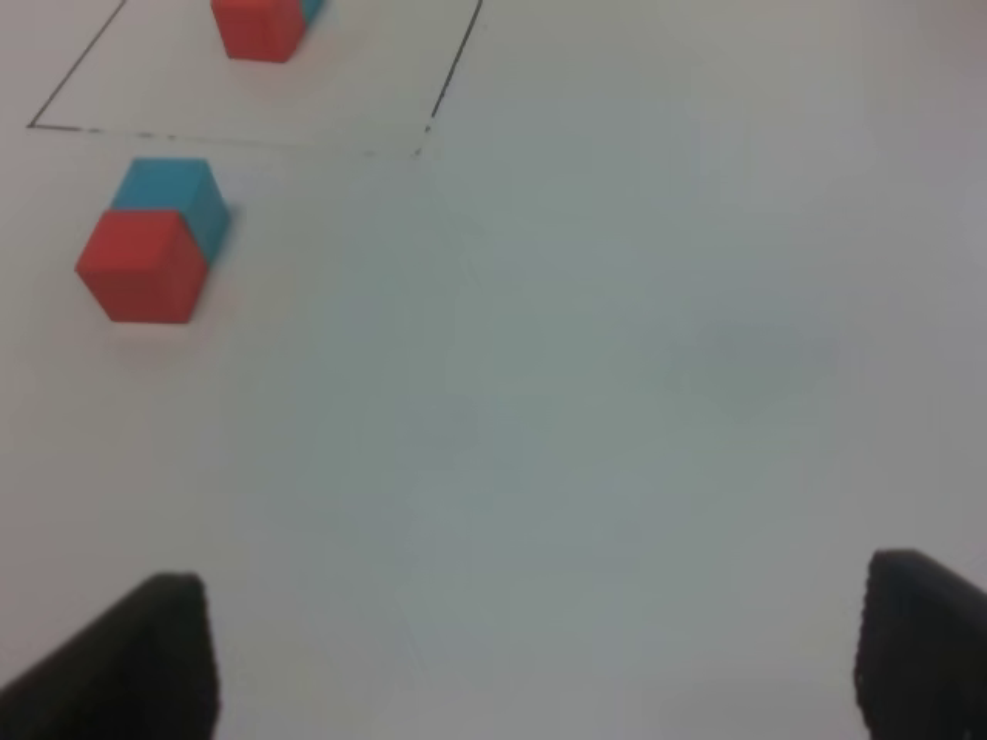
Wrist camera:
Determine how far the end effector tips are from the red cube at (142, 265). About 14.8 in.
